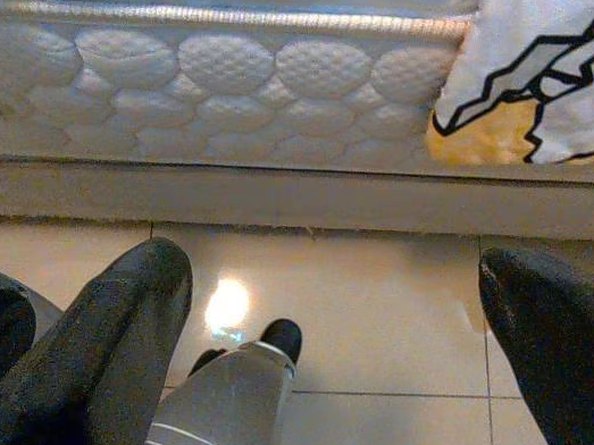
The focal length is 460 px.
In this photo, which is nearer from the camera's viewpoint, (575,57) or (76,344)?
(76,344)

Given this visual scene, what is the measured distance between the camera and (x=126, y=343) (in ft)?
0.22

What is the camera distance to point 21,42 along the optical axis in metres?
0.32

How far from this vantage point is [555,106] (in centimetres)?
32.5

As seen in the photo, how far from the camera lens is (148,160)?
18.80 inches

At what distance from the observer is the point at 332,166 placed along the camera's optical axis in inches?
18.67

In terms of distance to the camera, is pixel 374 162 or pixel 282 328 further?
pixel 282 328

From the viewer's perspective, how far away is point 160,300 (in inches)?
3.23

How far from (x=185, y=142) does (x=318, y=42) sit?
17.9 cm

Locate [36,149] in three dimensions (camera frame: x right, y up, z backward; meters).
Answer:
(-0.260, 0.073, -0.460)

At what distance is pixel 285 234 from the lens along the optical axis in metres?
0.72

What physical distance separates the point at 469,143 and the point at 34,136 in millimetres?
391

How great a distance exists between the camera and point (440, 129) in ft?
1.13

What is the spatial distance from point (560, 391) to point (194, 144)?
400mm

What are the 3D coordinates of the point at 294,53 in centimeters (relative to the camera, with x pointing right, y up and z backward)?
(-0.2, 11.7, -31.8)

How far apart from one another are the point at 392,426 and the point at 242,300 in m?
0.28

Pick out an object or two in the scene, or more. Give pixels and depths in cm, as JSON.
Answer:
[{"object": "mattress", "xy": [222, 77], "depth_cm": 34.1}]

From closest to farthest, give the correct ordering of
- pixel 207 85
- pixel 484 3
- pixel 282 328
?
pixel 484 3 → pixel 207 85 → pixel 282 328
